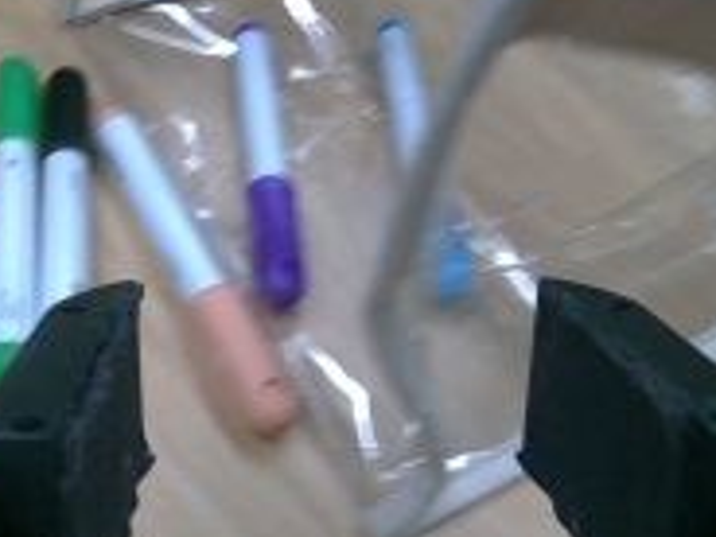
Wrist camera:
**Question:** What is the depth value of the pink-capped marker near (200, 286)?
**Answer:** 252 mm, roughly.

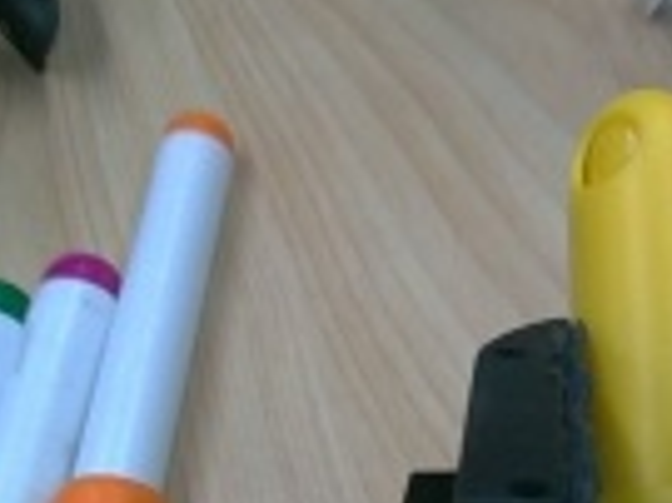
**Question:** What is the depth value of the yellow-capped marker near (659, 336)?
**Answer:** 99 mm, roughly.

